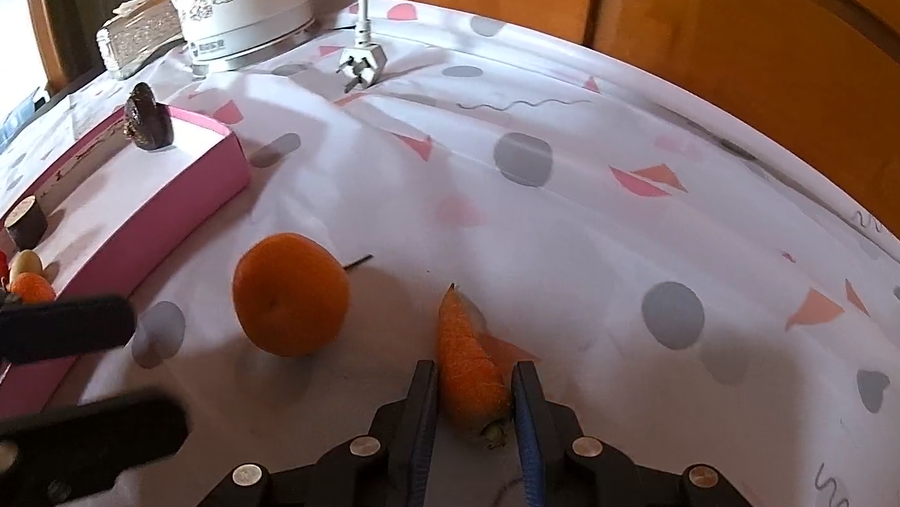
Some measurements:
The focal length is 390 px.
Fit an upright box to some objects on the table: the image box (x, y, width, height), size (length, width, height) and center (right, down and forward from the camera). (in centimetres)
1. orange fruit: [232, 233, 117, 124]; [3.5, 2.9, 3.6]; [-5.0, 1.6, 11.9] cm

